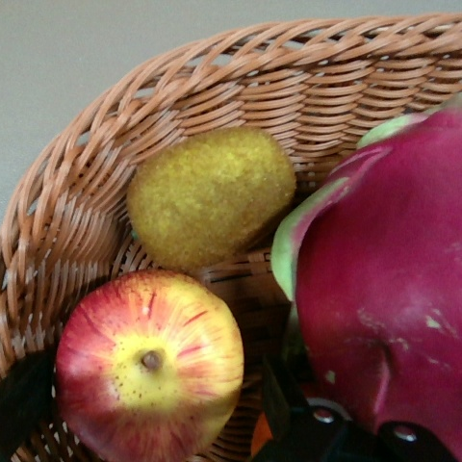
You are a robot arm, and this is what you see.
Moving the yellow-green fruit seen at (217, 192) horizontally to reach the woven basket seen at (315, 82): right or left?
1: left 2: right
2
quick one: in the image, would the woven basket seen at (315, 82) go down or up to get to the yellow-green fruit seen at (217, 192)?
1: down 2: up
1
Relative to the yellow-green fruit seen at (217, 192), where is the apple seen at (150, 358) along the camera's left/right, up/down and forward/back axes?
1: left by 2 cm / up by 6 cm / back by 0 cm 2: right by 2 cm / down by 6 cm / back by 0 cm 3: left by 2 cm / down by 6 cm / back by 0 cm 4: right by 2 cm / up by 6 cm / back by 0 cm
3
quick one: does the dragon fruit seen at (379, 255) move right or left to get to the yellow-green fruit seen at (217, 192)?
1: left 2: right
1
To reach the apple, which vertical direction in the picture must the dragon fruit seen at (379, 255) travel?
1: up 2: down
2
